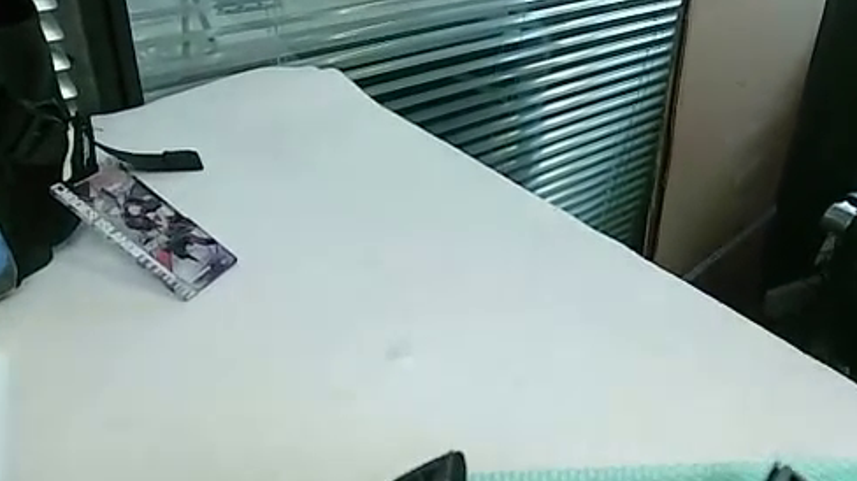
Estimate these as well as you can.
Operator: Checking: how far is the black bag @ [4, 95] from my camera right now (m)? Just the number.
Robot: 0.426
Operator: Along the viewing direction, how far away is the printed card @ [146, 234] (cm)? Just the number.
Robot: 46.8
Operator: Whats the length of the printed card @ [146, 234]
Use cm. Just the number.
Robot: 9.5
